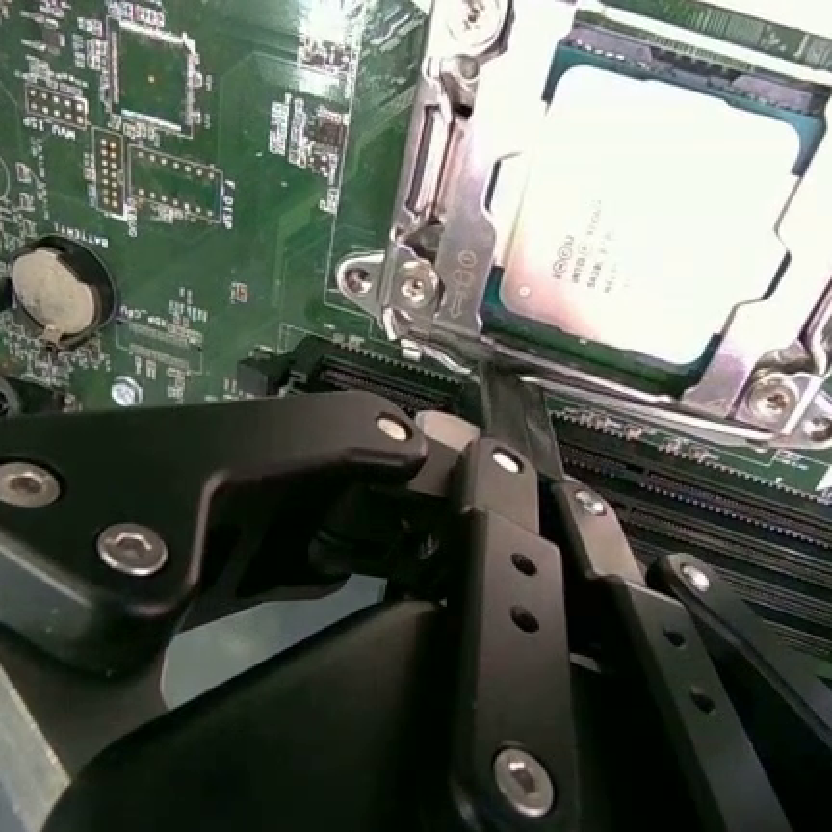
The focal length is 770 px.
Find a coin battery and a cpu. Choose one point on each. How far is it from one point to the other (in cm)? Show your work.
Coin battery: at (60, 291), depth ≈ 16.5 cm
Cpu: at (650, 214), depth ≈ 12.5 cm
Offset in the image plane ≈ 11.7 cm
Depth offset = 16.5 − 12.5 = 4.0 cm
Distance = √(offset in the image plane² + depth offset²) = √(11.7² + 4.0²) = 12.4 cm
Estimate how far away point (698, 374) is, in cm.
14.1
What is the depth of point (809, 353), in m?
0.134
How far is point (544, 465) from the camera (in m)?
0.128
